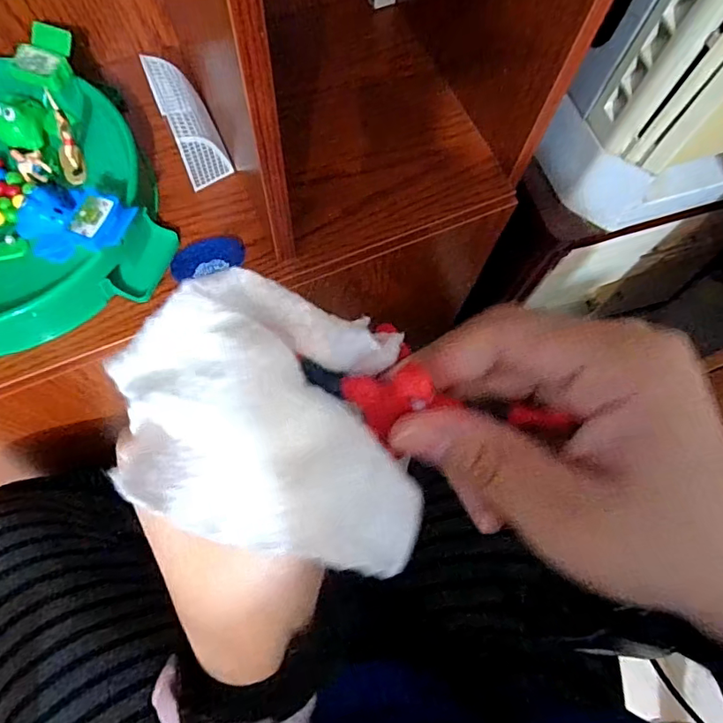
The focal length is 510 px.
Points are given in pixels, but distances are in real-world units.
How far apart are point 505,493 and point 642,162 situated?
50.0cm

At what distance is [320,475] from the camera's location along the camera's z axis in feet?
0.40

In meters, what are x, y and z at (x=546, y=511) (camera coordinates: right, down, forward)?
(0.049, 0.040, 0.134)

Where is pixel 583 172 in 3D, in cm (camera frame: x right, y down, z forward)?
(24.7, -20.9, 56.2)

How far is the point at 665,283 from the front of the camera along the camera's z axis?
3.438 ft

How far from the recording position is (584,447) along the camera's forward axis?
135mm

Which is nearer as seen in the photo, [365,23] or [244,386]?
[244,386]

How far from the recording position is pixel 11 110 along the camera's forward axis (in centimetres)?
46.8

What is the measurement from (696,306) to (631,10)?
821 millimetres

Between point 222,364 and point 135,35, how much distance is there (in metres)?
0.60

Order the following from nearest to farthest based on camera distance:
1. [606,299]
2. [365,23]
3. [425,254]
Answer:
1. [365,23]
2. [425,254]
3. [606,299]

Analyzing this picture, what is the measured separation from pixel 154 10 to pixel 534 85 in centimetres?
40.5

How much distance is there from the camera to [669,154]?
1.595ft

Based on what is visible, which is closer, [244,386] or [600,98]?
[244,386]

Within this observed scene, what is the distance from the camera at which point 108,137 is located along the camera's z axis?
1.636 ft

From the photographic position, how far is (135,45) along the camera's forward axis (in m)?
0.56

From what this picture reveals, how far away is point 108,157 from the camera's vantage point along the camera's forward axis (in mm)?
496

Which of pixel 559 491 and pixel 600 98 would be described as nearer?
pixel 559 491

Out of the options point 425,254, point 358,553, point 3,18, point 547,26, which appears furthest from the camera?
point 425,254

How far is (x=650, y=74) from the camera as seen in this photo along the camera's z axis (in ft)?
1.46

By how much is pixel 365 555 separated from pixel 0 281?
47.6 centimetres

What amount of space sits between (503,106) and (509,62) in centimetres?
4.1

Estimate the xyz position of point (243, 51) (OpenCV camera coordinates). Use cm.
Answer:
(-6.6, -17.2, 28.2)
